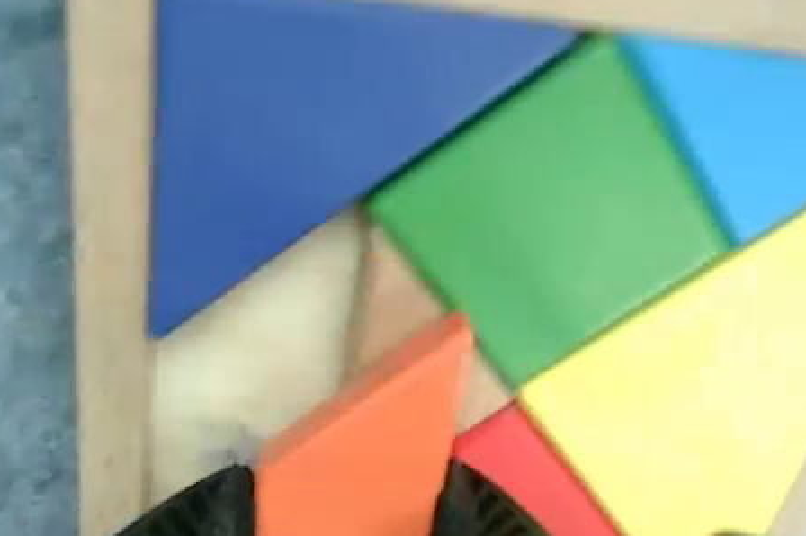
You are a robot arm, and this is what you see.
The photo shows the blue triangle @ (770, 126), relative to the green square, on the right.
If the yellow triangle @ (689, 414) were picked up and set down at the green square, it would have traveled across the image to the left.
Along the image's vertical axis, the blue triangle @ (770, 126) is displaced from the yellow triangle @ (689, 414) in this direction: up.
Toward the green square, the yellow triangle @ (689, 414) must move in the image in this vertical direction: up.
